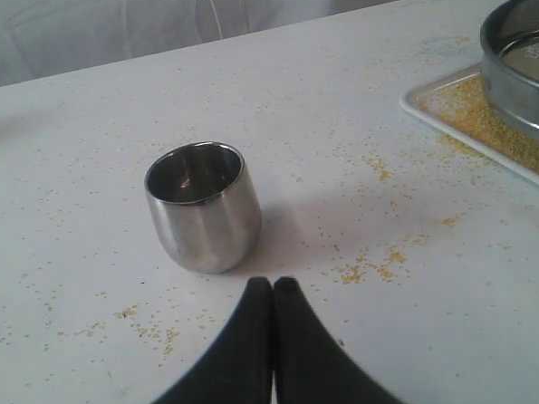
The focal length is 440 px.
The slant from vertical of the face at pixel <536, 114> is 5 degrees.
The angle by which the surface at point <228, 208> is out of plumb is 4 degrees.
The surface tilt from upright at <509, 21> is 1 degree.
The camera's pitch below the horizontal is 40 degrees.
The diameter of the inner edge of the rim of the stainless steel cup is 61 mm.
